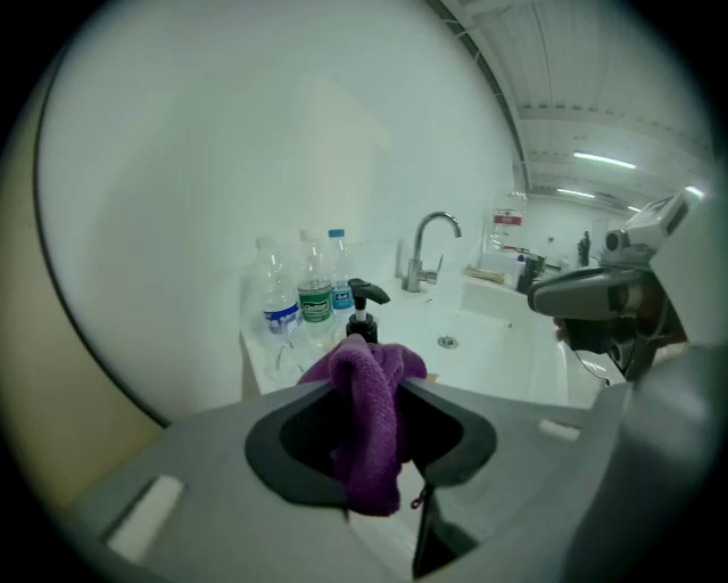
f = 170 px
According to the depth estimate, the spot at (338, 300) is 347 millimeters from the camera.
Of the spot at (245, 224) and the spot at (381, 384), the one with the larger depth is the spot at (245, 224).
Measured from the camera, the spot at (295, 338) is 279 millimeters away.
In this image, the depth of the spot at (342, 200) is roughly 388 millimeters.
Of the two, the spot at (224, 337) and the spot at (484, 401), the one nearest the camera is the spot at (484, 401).
